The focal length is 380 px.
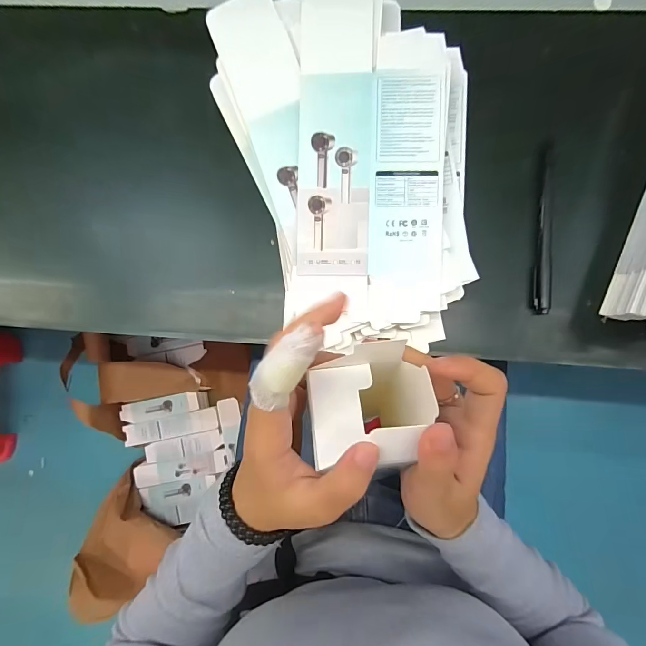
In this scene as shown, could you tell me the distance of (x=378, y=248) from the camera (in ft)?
1.016

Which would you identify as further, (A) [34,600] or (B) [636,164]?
(A) [34,600]

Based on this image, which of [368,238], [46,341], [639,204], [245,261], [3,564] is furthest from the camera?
[3,564]

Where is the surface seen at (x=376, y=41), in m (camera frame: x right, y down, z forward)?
(0.043, -0.222, 0.328)

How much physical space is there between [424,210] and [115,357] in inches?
38.05

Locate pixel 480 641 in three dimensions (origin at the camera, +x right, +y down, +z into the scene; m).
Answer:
(0.097, 0.195, 0.210)

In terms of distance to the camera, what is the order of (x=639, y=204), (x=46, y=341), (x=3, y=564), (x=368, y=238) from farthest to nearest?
(x=3, y=564)
(x=46, y=341)
(x=639, y=204)
(x=368, y=238)

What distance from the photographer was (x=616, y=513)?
5.278 ft

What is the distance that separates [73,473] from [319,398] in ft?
6.312

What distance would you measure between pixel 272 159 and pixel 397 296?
0.152 metres

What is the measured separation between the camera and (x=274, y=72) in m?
0.332

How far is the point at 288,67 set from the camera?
331 millimetres

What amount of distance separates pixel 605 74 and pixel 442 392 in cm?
33.2

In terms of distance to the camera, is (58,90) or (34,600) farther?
(34,600)

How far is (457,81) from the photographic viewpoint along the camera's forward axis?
35.2 centimetres

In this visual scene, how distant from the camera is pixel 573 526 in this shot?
1.753 metres

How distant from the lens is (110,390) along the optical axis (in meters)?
1.004

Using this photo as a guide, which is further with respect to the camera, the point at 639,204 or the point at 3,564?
the point at 3,564

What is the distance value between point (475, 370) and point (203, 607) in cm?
25.2

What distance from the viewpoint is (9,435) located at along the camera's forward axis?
110.9cm

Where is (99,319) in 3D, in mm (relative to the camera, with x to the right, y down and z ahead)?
(-231, -1, 389)

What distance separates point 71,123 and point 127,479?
0.942 meters

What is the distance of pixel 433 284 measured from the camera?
0.306 metres
